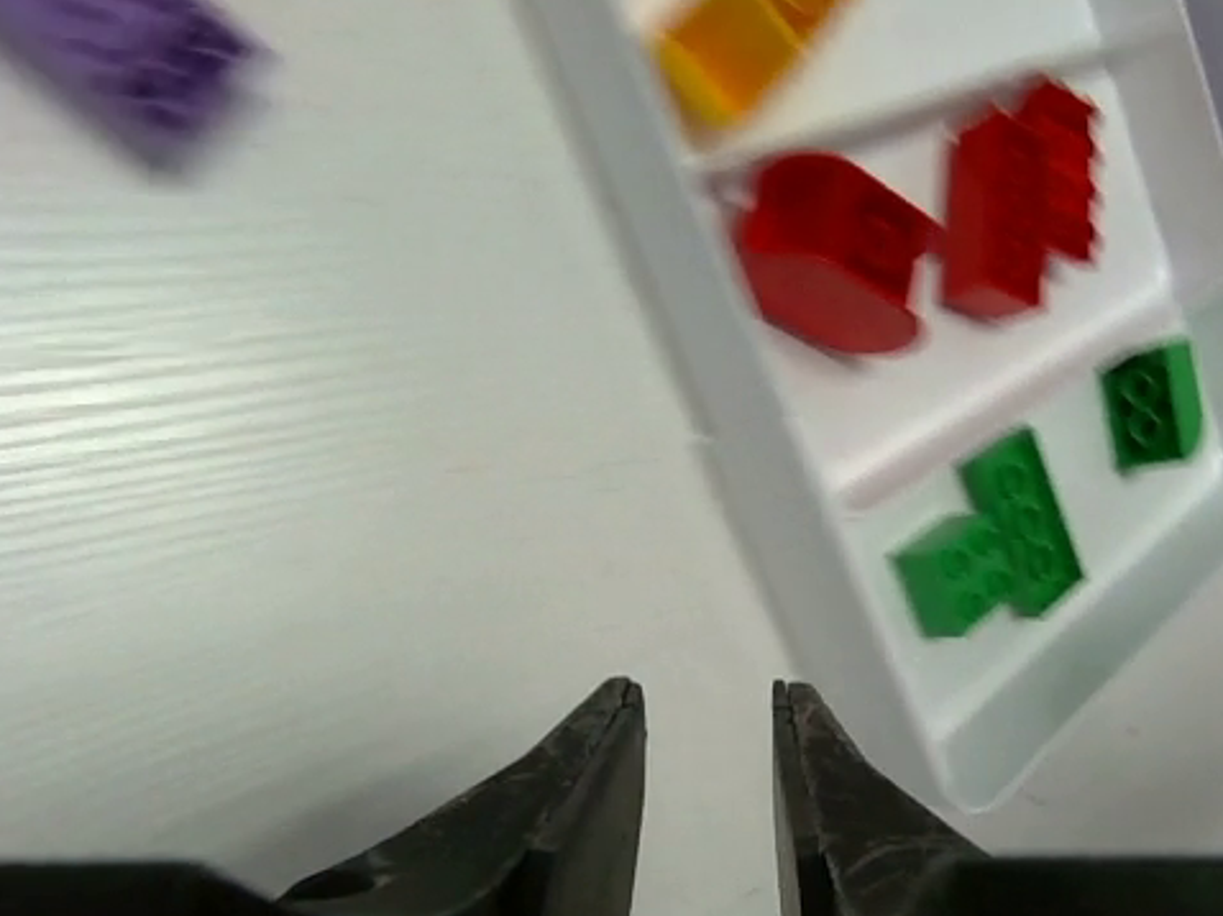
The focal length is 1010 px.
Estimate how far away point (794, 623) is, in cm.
30.5
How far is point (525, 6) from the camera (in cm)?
26.1
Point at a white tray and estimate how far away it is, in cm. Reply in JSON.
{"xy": [827, 510], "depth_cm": 26.8}
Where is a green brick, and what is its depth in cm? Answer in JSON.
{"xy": [1152, 390], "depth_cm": 39.3}
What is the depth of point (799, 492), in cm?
27.1
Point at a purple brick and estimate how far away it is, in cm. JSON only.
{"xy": [129, 42], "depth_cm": 19.4}
